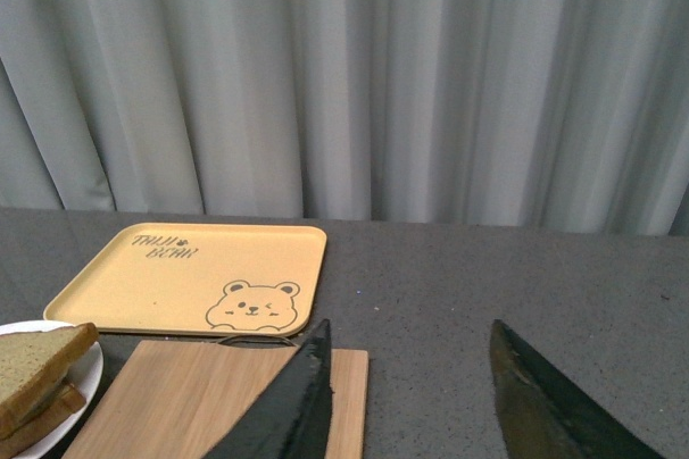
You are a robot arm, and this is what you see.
Operator: if the hand moves 120 millimeters straight ahead, does it still fall short of the plate located at (84, 374)
Write 1 for yes and 0 for no.
Robot: 1
Operator: sideways move needed to align with the plate located at (84, 374)? A rough figure will do. Use a full sentence.
Robot: In the left-right direction, the plate located at (84, 374) is displaced from the claw by 268 millimeters to the left.
Operator: Homework: in the wrist camera image, how far above or below the gripper axis is the plate located at (84, 374)? A rough figure will do. Use a full sentence.
Robot: In gripper coordinates, the vertical delta from the gripper's pointing axis to the plate located at (84, 374) is 256 millimeters down.
